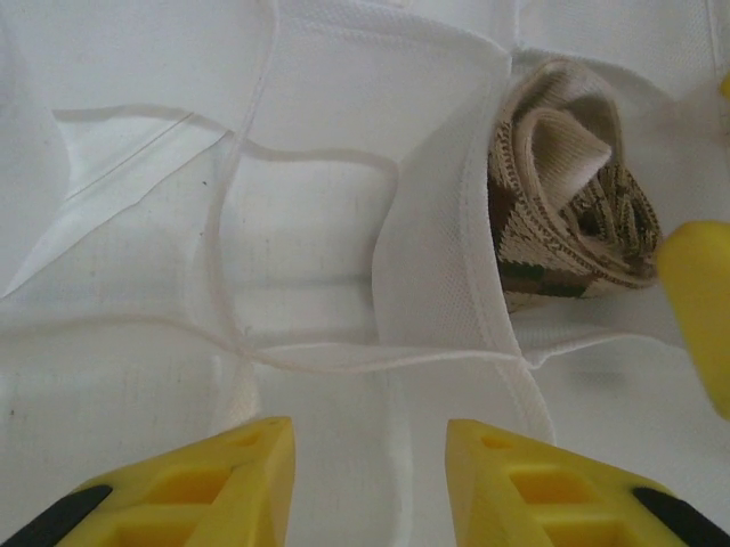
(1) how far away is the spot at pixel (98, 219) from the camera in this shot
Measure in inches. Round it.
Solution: 6 in
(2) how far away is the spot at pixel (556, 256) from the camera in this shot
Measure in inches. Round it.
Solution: 4 in
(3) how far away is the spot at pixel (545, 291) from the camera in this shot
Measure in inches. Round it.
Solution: 5 in
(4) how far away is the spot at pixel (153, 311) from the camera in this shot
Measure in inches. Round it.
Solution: 6 in
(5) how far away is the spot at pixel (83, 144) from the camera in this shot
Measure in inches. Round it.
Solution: 6 in
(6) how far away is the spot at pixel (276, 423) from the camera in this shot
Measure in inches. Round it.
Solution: 3 in
